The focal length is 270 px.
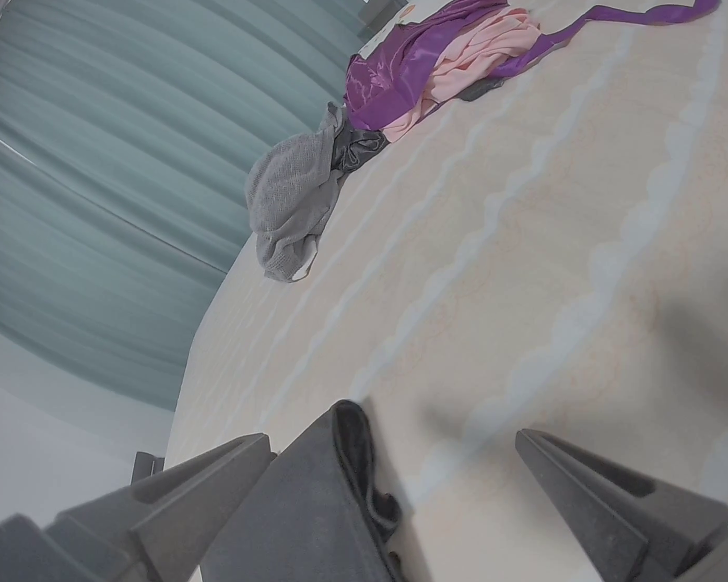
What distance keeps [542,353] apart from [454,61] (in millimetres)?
309

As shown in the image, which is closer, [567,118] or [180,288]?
[567,118]

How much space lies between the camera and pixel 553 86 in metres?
0.151

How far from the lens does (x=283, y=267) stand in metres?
0.340

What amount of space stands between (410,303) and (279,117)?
1.504 meters

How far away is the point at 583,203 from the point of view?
0.345 ft

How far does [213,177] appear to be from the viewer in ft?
4.352

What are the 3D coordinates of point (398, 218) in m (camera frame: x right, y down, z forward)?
(0.029, -0.063, 0.232)

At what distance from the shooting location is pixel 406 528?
10.1 centimetres

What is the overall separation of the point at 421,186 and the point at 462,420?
7.54 inches

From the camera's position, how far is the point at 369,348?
0.183 m

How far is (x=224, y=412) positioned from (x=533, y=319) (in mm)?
445

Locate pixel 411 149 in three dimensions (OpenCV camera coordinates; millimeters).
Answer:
(51, -160, 283)

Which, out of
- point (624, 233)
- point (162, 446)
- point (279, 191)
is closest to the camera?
point (624, 233)

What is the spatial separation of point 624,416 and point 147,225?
1899 millimetres

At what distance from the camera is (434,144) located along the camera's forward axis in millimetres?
247

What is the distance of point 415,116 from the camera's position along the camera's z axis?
0.999 feet

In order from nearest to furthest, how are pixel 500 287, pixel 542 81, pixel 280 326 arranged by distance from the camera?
1. pixel 500 287
2. pixel 542 81
3. pixel 280 326

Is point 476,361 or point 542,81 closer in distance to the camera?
point 476,361

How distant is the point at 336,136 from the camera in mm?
400

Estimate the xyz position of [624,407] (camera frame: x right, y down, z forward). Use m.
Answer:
(0.088, 0.039, 0.062)

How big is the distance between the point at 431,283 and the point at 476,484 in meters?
0.113

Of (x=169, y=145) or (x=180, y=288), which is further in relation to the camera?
(x=180, y=288)
